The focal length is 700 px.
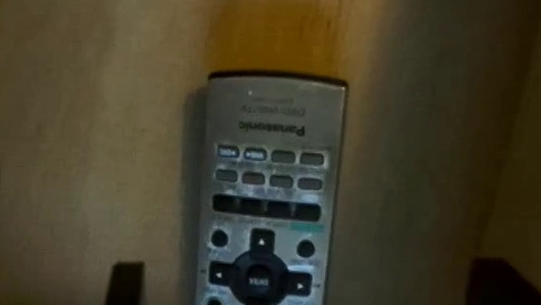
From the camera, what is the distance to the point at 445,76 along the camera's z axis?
27.5 cm

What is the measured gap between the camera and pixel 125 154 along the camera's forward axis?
0.947 ft

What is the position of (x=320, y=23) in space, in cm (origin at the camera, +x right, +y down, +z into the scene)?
(1.8, -4.9, 27.9)

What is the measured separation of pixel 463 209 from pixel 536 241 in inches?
2.61

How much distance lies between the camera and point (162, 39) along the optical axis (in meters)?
0.28

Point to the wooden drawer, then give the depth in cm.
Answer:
[99,141], 28.9 cm

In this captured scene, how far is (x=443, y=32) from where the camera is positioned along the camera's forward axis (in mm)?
275

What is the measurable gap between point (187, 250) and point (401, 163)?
92 millimetres

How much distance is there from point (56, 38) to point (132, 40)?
3.3 centimetres

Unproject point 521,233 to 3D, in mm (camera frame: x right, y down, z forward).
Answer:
(77, 26, 228)

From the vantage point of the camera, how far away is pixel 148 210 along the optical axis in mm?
289

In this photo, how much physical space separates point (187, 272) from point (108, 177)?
52 mm

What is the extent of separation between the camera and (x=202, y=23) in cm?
28.3

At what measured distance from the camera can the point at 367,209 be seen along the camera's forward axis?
281 mm

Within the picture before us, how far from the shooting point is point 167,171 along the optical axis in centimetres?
28.8
